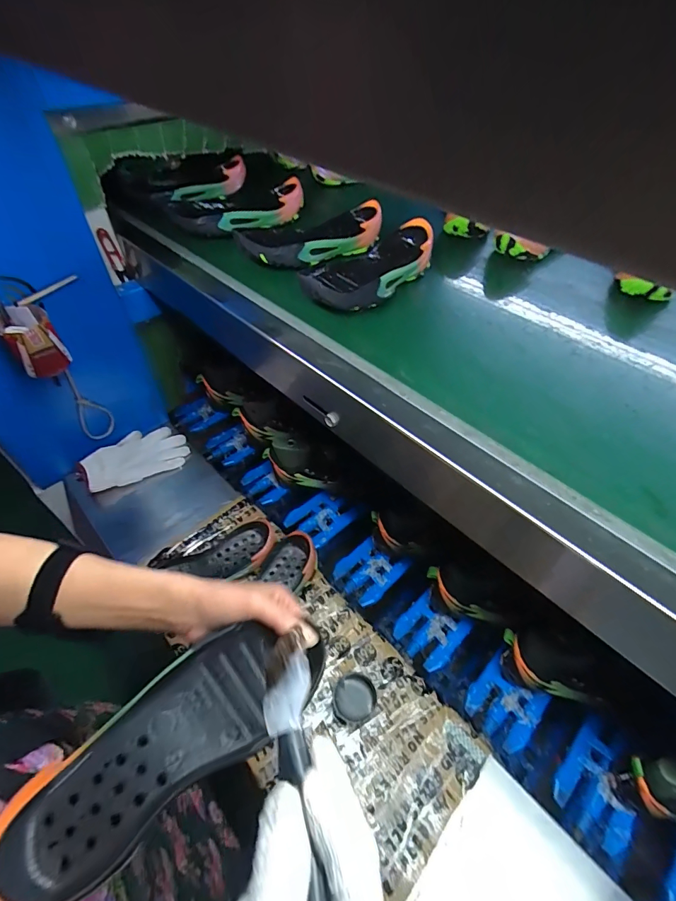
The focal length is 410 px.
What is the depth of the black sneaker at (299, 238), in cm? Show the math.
Opposite edges: (246, 254), (382, 221)
Real span across the view ≈ 21.4 cm
Span in pixels = √((382 - 246)² + (254 - 221)²) = 140 px
Depth = focal length · real span / span in pixels = 410 · 21.4 / 140 = 62.7 cm
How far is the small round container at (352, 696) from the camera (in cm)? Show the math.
Opposite edges: (354, 672), (354, 727)
Real span across the view ≈ 7.6 cm
Span in pixels = 727 - 672 = 55 px
Depth = focal length · real span / span in pixels = 410 · 7.6 / 55 = 56.7 cm
